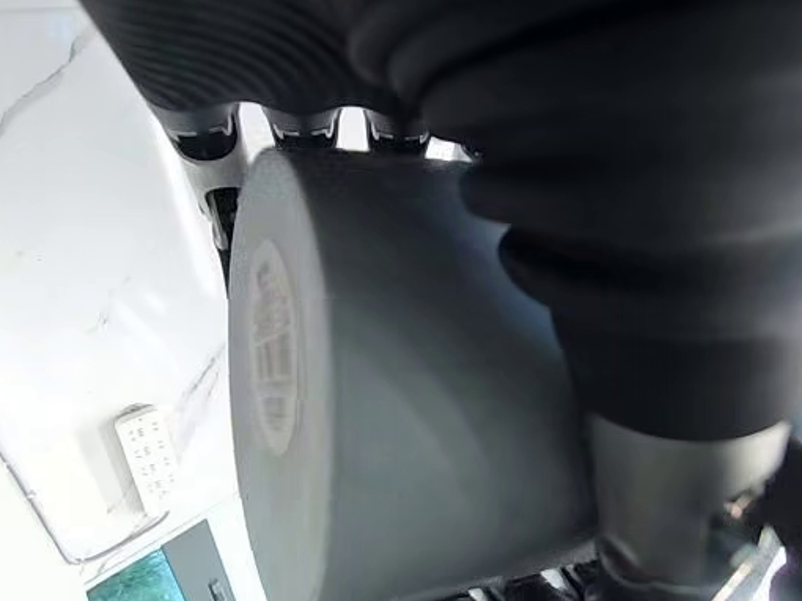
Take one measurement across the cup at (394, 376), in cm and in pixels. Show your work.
Actual span ≈ 8.5 cm
Opposite edges: (347, 147), (440, 594)
Span in the image = √((440 - 347)² + (594 - 147)²) = 457 px
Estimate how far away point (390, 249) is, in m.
0.080
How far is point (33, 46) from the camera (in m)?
0.541
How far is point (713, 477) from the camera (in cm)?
6.7
